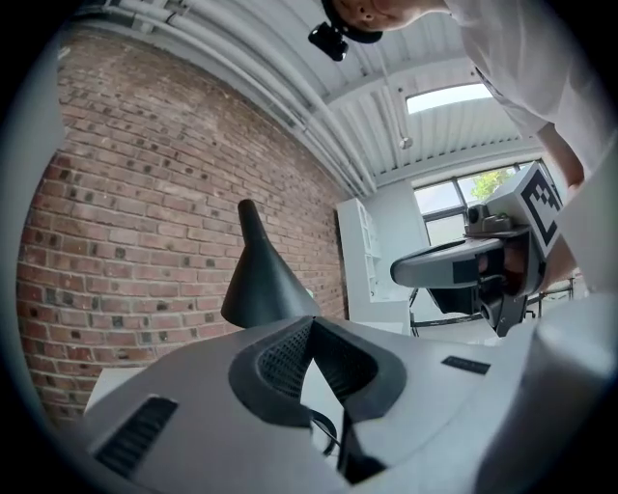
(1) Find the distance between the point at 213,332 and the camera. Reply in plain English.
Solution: Somewhere near 0.502 metres.
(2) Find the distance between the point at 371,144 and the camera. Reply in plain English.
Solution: Somewhere near 2.027 metres.
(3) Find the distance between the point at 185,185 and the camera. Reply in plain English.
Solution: Somewhere near 0.510 metres.
